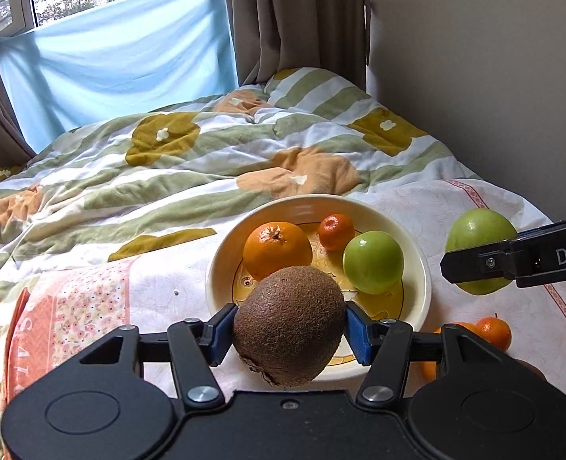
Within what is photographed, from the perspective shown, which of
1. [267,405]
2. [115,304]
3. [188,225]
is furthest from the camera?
[188,225]

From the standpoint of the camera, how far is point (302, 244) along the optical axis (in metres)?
0.260

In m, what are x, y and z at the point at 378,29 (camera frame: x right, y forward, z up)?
(0.423, 1.066, 0.915)

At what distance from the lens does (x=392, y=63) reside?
3.556 feet

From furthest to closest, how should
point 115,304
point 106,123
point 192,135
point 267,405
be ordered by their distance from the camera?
point 106,123
point 192,135
point 115,304
point 267,405

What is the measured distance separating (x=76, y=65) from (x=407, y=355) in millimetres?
1600

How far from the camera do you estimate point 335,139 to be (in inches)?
30.50

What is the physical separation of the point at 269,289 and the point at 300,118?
0.796 m

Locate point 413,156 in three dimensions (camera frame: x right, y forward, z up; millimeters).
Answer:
(348, 725, 202)

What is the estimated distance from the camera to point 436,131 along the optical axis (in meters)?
0.995

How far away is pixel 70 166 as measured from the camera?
33.08 inches

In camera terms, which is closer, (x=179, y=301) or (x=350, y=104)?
(x=179, y=301)

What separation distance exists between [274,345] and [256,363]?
1.4 cm

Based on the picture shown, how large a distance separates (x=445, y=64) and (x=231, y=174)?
0.841m

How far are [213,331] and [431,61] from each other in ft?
3.841

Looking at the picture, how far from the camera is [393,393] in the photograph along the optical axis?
0.192 ft

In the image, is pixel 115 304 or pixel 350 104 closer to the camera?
pixel 115 304

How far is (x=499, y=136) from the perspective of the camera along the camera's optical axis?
711 mm

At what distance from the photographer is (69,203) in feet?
2.261

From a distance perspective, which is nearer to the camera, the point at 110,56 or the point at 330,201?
the point at 330,201

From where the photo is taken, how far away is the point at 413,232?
1.072 ft

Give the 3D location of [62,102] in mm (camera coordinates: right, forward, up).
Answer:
(-1094, 1062, 643)
